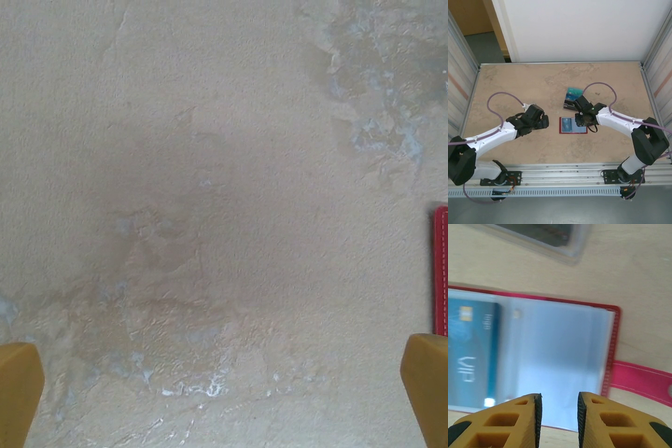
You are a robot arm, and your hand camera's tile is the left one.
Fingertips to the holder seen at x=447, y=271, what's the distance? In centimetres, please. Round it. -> ~15 centimeters.
